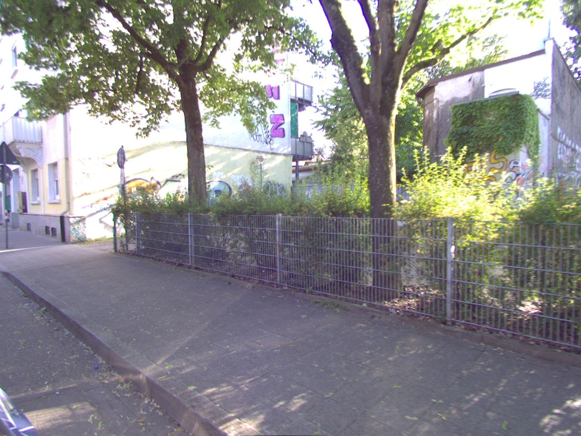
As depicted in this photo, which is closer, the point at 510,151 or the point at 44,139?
the point at 510,151

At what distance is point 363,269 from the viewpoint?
5421mm

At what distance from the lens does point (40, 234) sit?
1543cm

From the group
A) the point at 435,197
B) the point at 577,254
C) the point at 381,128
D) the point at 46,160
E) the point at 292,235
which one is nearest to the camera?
the point at 577,254

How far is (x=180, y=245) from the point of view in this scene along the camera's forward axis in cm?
769

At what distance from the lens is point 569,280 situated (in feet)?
12.0

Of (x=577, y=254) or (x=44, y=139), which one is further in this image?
(x=44, y=139)

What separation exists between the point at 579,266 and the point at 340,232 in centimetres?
258

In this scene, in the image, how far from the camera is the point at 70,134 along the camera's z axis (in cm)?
1259

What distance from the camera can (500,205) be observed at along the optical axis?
431 cm

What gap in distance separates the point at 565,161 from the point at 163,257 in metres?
20.8

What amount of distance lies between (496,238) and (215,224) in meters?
4.43

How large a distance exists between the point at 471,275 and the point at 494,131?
1108cm

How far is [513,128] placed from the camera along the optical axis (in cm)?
1277

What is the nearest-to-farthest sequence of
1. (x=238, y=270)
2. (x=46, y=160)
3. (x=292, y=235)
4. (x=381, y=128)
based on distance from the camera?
(x=381, y=128) < (x=292, y=235) < (x=238, y=270) < (x=46, y=160)

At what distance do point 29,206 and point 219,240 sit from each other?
1523 cm

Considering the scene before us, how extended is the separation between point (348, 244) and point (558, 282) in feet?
7.23

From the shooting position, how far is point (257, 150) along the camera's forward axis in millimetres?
18790

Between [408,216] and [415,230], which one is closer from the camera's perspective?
[415,230]

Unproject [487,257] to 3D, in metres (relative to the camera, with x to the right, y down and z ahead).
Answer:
(2.23, 0.43, 4.15)

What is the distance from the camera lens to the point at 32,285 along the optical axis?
690 centimetres

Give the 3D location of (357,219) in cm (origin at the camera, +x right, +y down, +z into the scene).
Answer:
(93, 2, 508)

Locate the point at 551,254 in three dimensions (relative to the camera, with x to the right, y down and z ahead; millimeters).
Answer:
(2487, 333, 3495)
